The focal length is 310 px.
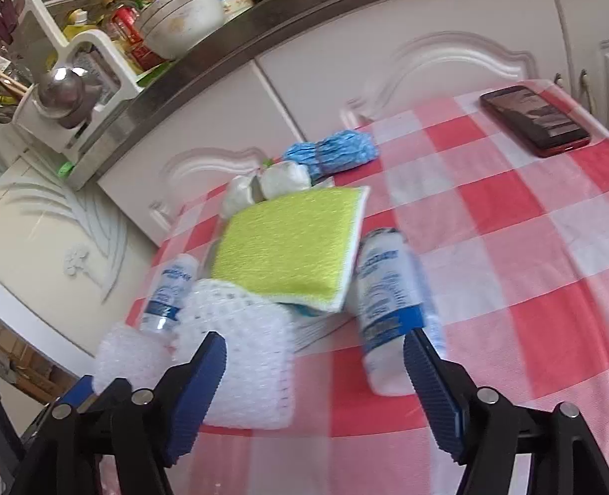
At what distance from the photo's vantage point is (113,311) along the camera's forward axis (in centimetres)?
56.7

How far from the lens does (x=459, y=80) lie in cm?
30.9

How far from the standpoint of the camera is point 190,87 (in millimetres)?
352

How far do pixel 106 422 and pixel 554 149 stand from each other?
31.8 centimetres

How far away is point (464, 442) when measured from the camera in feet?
0.170

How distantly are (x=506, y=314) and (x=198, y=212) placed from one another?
432 millimetres

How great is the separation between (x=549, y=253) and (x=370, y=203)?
157 millimetres

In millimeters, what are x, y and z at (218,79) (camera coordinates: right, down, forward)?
(-116, -225, 353)

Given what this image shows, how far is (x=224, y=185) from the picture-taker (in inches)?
18.73

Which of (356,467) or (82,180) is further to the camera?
(82,180)

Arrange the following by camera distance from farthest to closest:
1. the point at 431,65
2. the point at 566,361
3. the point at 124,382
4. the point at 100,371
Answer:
the point at 431,65
the point at 100,371
the point at 124,382
the point at 566,361

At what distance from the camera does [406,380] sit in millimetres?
127

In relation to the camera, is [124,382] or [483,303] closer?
[483,303]

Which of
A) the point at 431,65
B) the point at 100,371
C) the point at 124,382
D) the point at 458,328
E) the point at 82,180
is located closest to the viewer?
the point at 458,328

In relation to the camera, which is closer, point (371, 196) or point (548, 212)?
point (548, 212)

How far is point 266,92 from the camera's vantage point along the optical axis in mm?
363

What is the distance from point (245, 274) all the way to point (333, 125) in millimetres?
271

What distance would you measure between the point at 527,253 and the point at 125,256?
72.9 centimetres

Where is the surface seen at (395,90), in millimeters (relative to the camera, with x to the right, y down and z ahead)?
(113, -200, 340)

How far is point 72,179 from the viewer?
1.538 feet

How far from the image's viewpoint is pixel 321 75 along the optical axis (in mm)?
340

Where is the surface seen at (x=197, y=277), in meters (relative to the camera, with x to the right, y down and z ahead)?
(-0.123, 0.033, 0.334)

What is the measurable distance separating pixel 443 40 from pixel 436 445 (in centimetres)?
39.7
